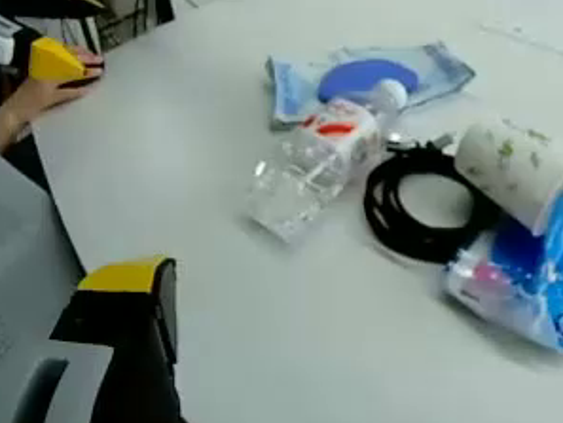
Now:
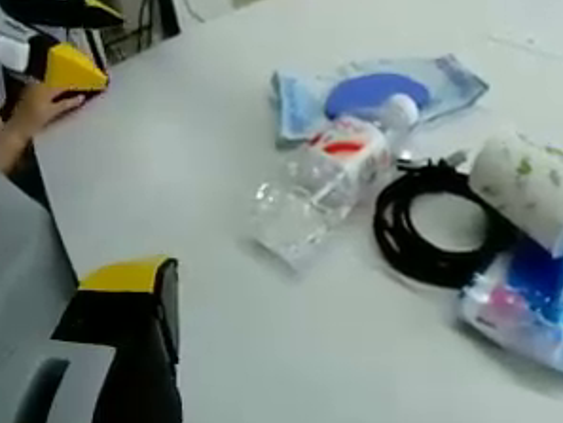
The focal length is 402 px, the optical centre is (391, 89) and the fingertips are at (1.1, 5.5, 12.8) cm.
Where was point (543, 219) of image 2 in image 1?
[523, 199]
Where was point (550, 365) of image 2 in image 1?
[529, 337]
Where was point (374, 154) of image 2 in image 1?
[365, 136]
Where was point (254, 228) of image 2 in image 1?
[250, 206]
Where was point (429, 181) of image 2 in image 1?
[417, 162]
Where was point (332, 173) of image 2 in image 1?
[325, 153]
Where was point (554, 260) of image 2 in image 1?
[534, 238]
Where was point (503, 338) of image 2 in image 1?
[485, 310]
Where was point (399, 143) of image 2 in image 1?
[388, 125]
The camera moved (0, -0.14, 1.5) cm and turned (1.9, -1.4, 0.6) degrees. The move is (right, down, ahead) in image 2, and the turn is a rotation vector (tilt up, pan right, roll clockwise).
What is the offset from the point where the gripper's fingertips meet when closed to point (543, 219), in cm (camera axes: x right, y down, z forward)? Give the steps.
In image 1: (523, 199)
Lens distortion: too large to triangulate
Depth by eye ≈ 22.1 cm
Right of the camera ≈ 9.1 cm
Down from the camera ≈ 7.8 cm
Offset = (right, down, depth) - fingertips = (9.1, 7.8, 22.1) - (1.1, 5.5, 12.8) = (8.0, 2.3, 9.3) cm
Would the fingertips close on that exact spot? no
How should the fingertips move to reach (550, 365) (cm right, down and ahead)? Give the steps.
In image 1: (529, 337)
Lens distortion: too large to triangulate
Depth by eye ≈ 17.7 cm
Right of the camera ≈ 9.1 cm
Down from the camera ≈ 15.8 cm
Offset = (right, down, depth) - fingertips = (9.1, 15.8, 17.7) - (1.1, 5.5, 12.8) = (8.0, 10.3, 4.9) cm
Would the fingertips close on that exact spot? no
